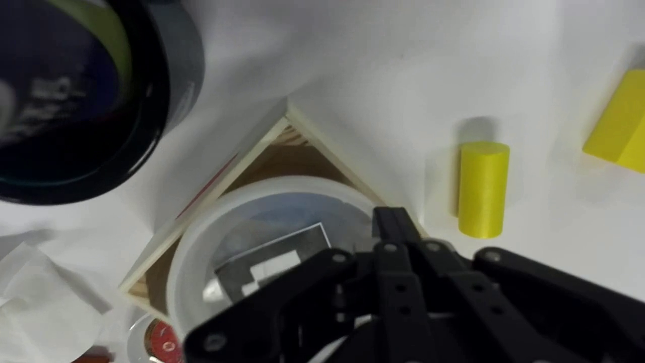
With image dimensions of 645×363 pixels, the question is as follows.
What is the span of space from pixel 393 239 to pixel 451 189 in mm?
149

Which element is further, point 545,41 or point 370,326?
point 545,41

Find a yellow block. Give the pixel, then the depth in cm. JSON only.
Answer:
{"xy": [622, 120], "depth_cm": 24.3}

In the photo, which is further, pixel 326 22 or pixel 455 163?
pixel 455 163

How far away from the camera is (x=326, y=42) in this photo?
22.2 centimetres

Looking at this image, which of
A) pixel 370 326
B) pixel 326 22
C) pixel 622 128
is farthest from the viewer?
pixel 622 128

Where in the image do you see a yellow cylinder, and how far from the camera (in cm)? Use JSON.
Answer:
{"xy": [484, 191], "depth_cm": 24.4}

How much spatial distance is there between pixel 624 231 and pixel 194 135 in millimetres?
337

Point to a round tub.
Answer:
(282, 189)

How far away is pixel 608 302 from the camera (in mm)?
97

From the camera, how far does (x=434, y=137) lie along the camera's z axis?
9.90 inches

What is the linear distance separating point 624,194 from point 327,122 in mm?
237

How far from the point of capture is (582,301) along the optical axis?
0.098m

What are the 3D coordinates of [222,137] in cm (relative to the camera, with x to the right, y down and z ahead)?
(-6.6, -3.0, 23.8)

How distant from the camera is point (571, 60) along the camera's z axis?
24.0 centimetres

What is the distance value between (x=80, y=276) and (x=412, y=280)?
0.845 feet

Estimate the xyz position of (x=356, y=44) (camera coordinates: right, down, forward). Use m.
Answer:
(0.019, -0.085, 0.224)

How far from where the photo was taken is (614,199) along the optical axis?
285 millimetres

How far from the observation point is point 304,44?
0.726 feet

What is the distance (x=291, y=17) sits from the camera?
215mm
